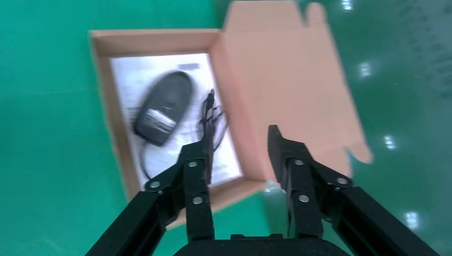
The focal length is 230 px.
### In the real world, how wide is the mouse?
Around 5.7 cm across.

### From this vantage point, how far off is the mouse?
Depth: 32.5 cm.

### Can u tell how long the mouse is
Probably 11.5 cm.

